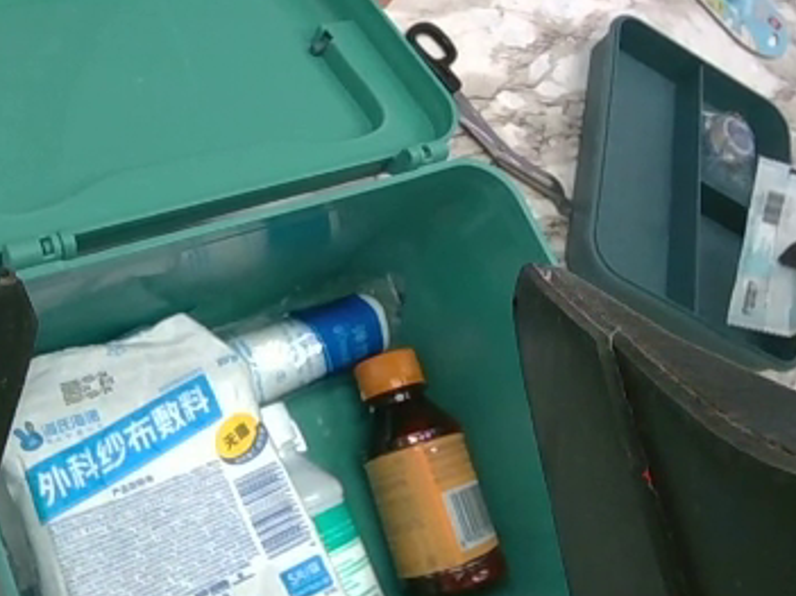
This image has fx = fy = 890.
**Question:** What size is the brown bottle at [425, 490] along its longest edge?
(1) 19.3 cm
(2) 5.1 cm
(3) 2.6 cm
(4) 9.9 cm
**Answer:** (4)

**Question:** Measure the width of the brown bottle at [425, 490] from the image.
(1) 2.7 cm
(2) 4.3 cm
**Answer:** (2)

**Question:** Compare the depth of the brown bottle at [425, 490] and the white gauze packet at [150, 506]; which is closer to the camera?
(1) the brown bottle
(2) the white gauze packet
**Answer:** (2)

